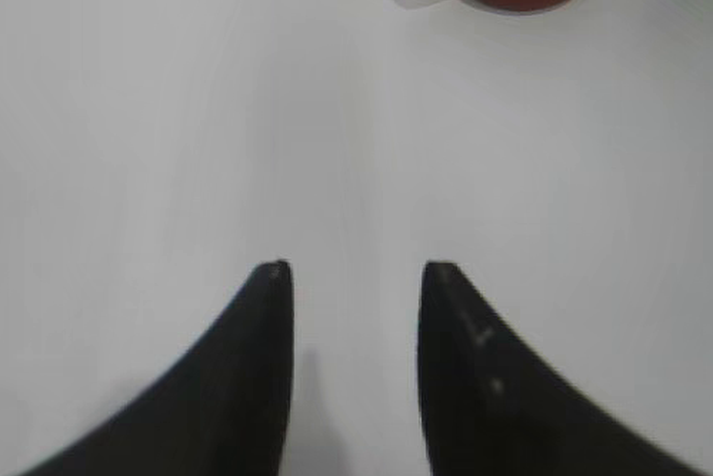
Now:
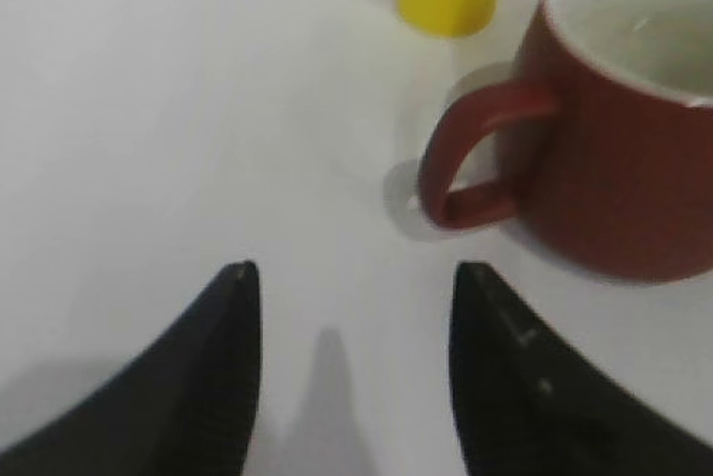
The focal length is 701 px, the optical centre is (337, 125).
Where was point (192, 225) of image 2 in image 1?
[278, 14]
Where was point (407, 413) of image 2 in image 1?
[404, 79]
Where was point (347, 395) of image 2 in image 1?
[372, 75]
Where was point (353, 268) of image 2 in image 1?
[372, 23]
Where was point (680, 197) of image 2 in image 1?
out of view
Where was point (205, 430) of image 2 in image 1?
on the gripper
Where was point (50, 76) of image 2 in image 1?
out of view
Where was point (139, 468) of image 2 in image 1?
on the gripper
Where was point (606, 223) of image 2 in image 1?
out of view
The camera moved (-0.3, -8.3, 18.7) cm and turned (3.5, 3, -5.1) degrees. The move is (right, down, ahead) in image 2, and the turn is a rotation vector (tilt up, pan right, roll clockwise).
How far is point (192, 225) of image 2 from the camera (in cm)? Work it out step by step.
Same point in image 1: (278, 14)
Lens distortion: small
With the camera's turn undone = (278, 14) rotated by (-3.5, -3, 5.1) degrees = (250, 51)
Shift in y = 51 - 225 = -174 px
Pixels from centre = 51 - 125 = -74 px
Depth = (focal length * move down - pixels from centre * move ahead) / shift = (701 * (-8.3) - (-74) * 18.7) / (-174) = (-5818.3 - (-1383.8)) / (-174) = -4434.5 / (-174) = 25.5 cm
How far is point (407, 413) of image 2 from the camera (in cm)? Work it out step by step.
Same point in image 1: (404, 79)
Lens distortion: small
With the camera's turn undone = (404, 79) rotated by (-3.5, -3, 5.1) degrees = (369, 126)
Shift in y = 126 - 413 = -287 px
Pixels from centre = 126 - 125 = 1 px
Depth = (focal length * move down - pixels from centre * move ahead) / shift = (701 * (-8.3) - 1 * 18.7) / (-287) = (-5818.3 - 18.7) / (-287) = -5837 / (-287) = 20.3 cm
